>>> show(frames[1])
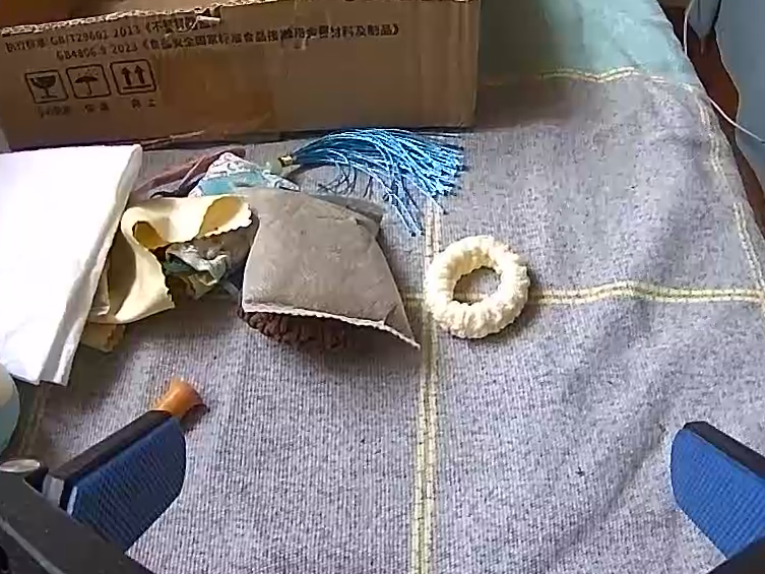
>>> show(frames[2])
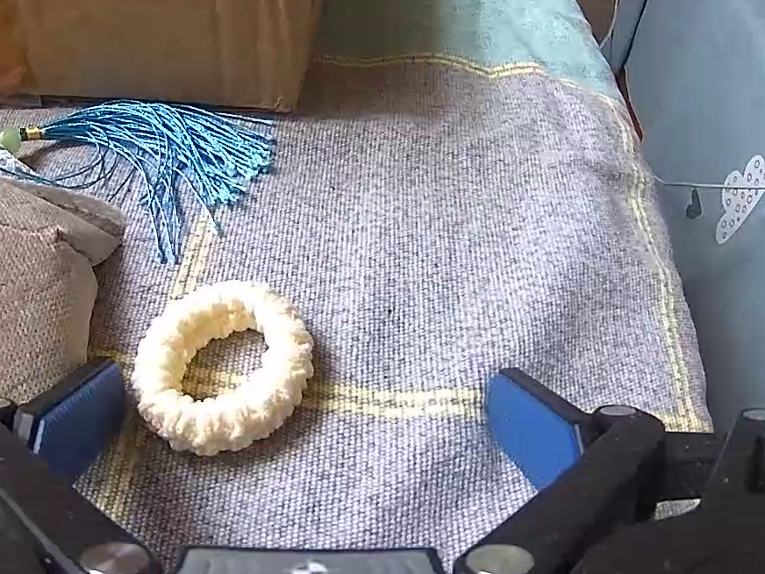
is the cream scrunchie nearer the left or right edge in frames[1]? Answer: right
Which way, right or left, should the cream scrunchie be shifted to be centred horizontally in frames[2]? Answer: right
